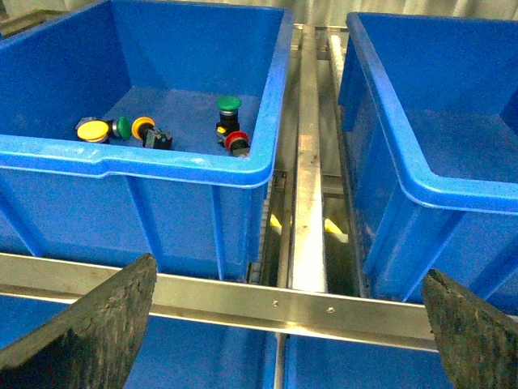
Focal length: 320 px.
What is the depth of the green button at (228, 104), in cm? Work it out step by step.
True span ≈ 4.0 cm
Opposite edges: (217, 104), (241, 104)
Span in pixels = 241 − 217 = 24 px
Distance from the camera = focal length × true span ÷ span in pixels = 320 × 4.0 ÷ 24 = 53.3 cm
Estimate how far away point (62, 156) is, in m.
0.228
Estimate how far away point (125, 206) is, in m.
0.274
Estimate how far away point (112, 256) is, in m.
0.339
